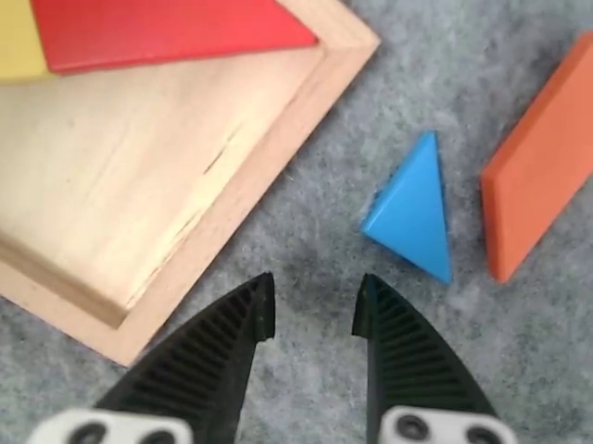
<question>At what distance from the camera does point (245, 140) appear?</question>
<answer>4.7 in</answer>
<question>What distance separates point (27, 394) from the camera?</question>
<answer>5.4 in</answer>
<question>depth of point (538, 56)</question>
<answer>4.8 in</answer>
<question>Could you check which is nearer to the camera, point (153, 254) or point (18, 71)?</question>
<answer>point (18, 71)</answer>
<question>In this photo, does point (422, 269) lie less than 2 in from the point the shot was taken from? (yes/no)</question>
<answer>no</answer>
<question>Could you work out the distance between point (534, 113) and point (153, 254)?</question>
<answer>4.7 in</answer>
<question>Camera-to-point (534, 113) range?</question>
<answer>4.7 in</answer>
